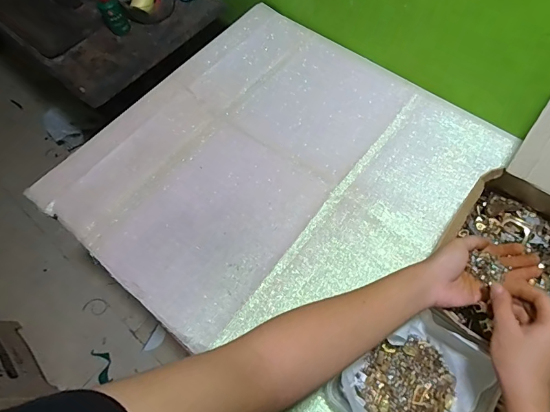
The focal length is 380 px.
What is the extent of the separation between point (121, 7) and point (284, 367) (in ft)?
2.751

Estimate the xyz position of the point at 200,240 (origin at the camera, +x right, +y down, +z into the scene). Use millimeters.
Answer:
(-117, 53, 636)

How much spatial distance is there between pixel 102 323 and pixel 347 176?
113.7 cm

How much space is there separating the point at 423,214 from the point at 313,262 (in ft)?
0.636

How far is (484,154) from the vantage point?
2.042ft

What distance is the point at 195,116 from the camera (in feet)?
2.412

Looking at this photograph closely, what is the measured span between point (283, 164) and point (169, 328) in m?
0.313

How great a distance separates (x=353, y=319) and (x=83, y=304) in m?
1.306

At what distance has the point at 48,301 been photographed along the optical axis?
1474mm

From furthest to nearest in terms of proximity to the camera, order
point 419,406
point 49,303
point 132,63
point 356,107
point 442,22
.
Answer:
point 49,303, point 132,63, point 356,107, point 442,22, point 419,406

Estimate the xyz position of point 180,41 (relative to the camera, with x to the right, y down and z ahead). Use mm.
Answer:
(-215, -381, 859)

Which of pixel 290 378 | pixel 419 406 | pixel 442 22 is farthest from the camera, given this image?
pixel 442 22

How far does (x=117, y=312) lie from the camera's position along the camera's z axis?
1.420 metres

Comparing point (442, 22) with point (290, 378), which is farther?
point (442, 22)

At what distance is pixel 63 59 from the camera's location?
0.848 m

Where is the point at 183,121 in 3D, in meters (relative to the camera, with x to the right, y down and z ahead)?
(-0.173, -0.165, 0.729)

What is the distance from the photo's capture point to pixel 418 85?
2.331 feet

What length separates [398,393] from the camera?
1.610ft

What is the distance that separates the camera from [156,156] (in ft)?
2.328

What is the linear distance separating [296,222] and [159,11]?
62.0 centimetres

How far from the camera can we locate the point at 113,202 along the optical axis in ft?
2.248

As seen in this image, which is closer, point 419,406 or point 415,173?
point 419,406

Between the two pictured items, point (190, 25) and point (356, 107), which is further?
point (190, 25)
